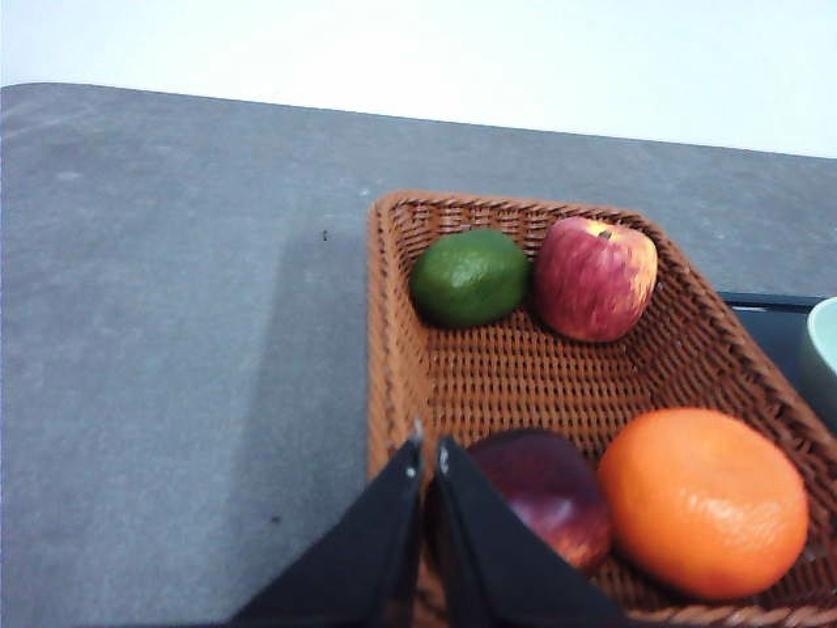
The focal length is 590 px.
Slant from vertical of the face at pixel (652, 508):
35°
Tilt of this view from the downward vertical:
54°
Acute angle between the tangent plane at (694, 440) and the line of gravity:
80°
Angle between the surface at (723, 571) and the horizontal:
70°
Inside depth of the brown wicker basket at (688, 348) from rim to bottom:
5.3 cm
